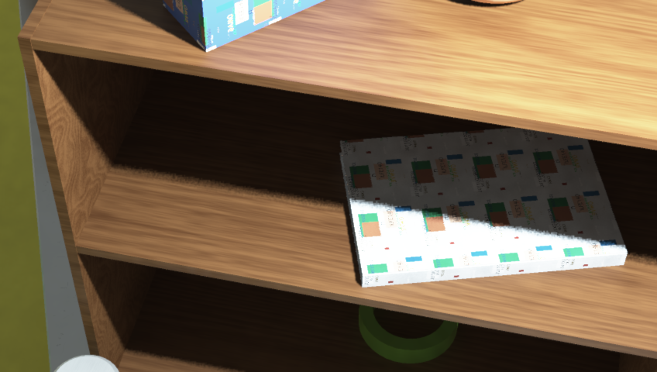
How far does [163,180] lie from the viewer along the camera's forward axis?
110.8 centimetres

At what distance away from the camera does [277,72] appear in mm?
862

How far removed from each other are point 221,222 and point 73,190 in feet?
0.434

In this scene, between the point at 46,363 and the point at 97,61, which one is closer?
the point at 97,61

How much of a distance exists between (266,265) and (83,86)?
0.213 meters

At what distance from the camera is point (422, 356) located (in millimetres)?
1255

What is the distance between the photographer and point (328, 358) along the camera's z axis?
1264mm

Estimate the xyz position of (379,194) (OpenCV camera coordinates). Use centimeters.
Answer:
(4.4, 0.8, 107.8)

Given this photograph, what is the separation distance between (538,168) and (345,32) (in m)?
0.290

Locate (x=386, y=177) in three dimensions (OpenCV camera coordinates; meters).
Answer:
(0.052, -0.007, 1.091)

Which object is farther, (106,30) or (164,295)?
(164,295)

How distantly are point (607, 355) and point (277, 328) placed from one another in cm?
34.0

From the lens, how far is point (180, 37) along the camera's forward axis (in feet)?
2.900

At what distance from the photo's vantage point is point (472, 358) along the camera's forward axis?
1266 millimetres

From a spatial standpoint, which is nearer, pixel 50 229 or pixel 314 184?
pixel 314 184

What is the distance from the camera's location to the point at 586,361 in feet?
4.154

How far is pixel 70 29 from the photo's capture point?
2.914 ft
